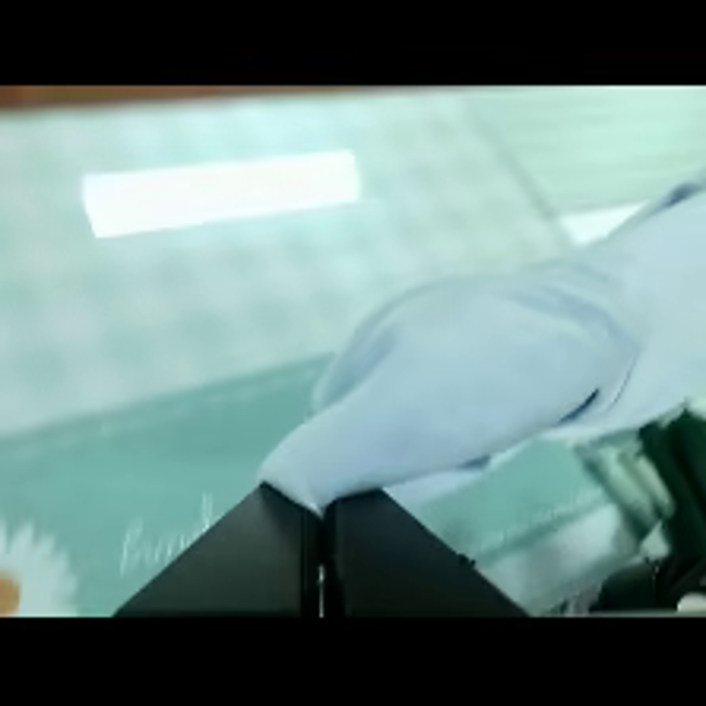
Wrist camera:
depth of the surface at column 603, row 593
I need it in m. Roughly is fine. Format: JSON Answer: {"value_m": 0.74}
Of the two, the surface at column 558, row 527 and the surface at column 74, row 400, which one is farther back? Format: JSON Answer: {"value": "surface at column 558, row 527"}
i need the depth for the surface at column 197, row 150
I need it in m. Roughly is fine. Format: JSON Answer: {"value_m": 0.84}
